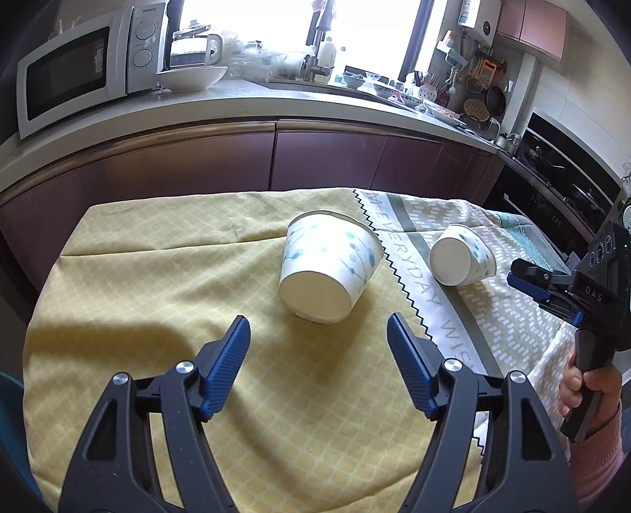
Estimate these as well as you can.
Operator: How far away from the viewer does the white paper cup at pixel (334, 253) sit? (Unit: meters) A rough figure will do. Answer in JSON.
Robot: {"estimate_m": 0.16}
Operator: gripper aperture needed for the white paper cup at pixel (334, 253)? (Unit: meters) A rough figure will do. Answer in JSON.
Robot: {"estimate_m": 0.07}
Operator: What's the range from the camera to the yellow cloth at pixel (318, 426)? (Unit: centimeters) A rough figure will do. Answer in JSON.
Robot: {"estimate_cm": 12}
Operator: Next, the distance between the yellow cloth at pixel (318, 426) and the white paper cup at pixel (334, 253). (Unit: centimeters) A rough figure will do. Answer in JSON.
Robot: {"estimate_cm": 11}
